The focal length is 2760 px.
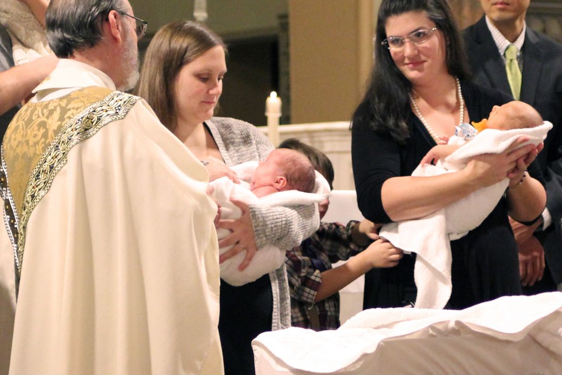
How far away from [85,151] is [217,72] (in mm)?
1052

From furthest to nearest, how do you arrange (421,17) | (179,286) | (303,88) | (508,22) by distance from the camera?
1. (303,88)
2. (508,22)
3. (421,17)
4. (179,286)

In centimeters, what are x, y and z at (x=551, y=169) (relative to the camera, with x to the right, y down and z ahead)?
(88, -6, 898)

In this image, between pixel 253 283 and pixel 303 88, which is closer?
pixel 253 283

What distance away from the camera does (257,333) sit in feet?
24.9

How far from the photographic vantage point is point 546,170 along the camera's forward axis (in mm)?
8980

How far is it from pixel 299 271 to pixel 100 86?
5.28 ft

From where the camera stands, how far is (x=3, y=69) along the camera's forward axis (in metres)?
7.74

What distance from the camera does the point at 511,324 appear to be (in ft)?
22.2

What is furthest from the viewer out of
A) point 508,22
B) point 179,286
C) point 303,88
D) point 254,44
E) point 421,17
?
point 254,44

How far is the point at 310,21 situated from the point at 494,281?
31.3ft

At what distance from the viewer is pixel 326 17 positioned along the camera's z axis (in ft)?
55.9

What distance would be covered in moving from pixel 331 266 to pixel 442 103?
2.67ft

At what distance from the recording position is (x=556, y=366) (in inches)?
274

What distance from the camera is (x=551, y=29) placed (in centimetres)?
1765

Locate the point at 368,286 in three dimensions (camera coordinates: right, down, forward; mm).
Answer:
(258, 290, 8104)

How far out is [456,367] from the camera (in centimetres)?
668

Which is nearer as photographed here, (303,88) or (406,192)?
(406,192)

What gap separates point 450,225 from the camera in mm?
7645

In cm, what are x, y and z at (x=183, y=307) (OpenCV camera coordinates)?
(-23, 29, 665)

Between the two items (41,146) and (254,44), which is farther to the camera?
(254,44)

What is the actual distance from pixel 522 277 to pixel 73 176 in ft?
8.40

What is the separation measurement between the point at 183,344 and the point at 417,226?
1186mm
